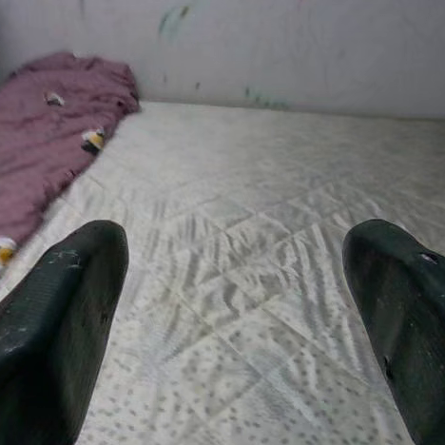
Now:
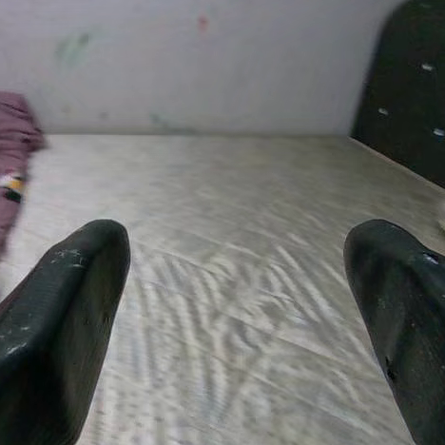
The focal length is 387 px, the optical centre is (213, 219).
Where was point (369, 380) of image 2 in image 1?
[338, 370]
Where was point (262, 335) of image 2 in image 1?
[249, 301]
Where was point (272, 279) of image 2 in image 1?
[289, 253]
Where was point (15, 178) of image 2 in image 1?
[98, 134]
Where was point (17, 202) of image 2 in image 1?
[93, 153]
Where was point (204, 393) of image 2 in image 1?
[163, 334]
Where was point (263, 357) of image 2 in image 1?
[238, 320]
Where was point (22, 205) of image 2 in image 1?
[97, 157]
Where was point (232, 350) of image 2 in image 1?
[209, 306]
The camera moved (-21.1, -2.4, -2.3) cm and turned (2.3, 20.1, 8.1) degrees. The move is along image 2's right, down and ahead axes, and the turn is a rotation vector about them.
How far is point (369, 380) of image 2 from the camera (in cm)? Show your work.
In image 1: (338, 370)
Lens distortion: small
Corrected for the turn = (338, 370) rotated by (-2.3, -20.1, -8.1) degrees = (219, 370)
Disparity in x = 219 - 369 = -150 px
Pixels from centre = 219 - 213 = 6 px
Depth = (focal length * move right - pixels from centre * move ahead) / disparity = (387 * (-21.1) - 6 * (-2.3)) / (-150) = (-8165.7 - (-13.8)) / (-150) = -8151.9 / (-150) = 54.3 cm
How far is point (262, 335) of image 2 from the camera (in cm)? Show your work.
In image 1: (249, 301)
Lens distortion: small
Corrected for the turn = (249, 301) rotated by (-2.3, -20.1, -8.1) degrees = (124, 323)
Disparity in x = 124 - 262 = -138 px
Pixels from centre = 124 - 213 = -89 px
Depth = (focal length * move right - pixels from centre * move ahead) / disparity = (387 * (-21.1) - (-89) * (-2.3)) / (-138) = (-8165.7 - 204.7) / (-138) = -8370.4 / (-138) = 60.7 cm
